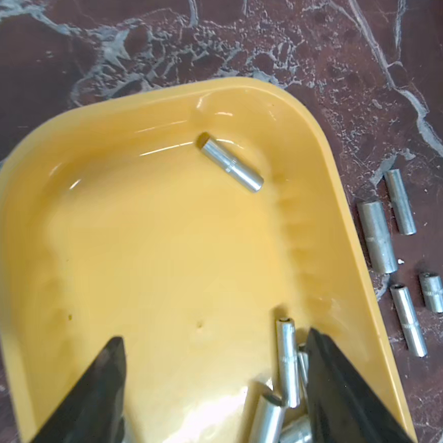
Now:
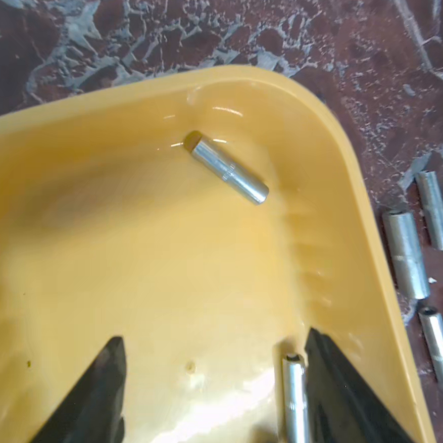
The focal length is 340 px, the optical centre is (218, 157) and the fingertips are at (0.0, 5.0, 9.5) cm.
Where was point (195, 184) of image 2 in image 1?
[204, 173]
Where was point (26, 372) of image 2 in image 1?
[67, 323]
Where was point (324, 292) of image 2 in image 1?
[309, 264]
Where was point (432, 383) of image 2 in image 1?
[403, 349]
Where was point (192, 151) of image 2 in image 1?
[201, 148]
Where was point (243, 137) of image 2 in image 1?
[243, 137]
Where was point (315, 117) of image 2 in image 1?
[300, 118]
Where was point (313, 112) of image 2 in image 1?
[298, 114]
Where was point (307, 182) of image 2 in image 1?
[294, 174]
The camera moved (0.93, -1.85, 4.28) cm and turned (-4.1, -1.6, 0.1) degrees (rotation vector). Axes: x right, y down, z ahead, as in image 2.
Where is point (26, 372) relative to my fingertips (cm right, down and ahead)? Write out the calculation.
Match in image 1: (67, 323)
Lens distortion: small
Without the rotation = (67, 323) rotated by (4.1, 1.6, -0.1) degrees = (83, 292)
Shift in y = 292 - 372 = -80 px
Pixels from centre = 292 - 157 = 135 px
Depth = (focal length · move down - pixels from centre · move ahead) / shift = (340 · (-1.85) - 135 · 4.28) / (-80) = (-629 - 577.8) / (-80) = -1206.8 / (-80) = 15.1 cm
Right of the camera ≈ -8.6 cm
Down from the camera ≈ 9.0 cm
Offset = (right, down, depth) - fingertips = (-8.6, 9.0, 15.1) - (0.0, 5.0, 9.5) = (-8.6, 4.0, 5.6) cm
Between the fingers? no
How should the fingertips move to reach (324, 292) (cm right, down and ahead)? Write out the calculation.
Match in image 1: (309, 264)
Lens distortion: small
Without the rotation = (309, 264) rotated by (4.1, 1.6, -0.1) degrees = (318, 238)
Shift in y = 238 - 292 = -54 px
Pixels from centre = 238 - 157 = 81 px
Depth = (focal length · move down - pixels from centre · move ahead) / shift = (340 · (-1.85) - 81 · 4.28) / (-54) = (-629 - 346.68) / (-54) = -975.68 / (-54) = 18.1 cm
Right of the camera ≈ 5.6 cm
Down from the camera ≈ 6.8 cm
Offset = (right, down, depth) - fingertips = (5.6, 6.8, 18.1) - (0.0, 5.0, 9.5) = (5.6, 1.8, 8.6) cm
Between the fingers? no
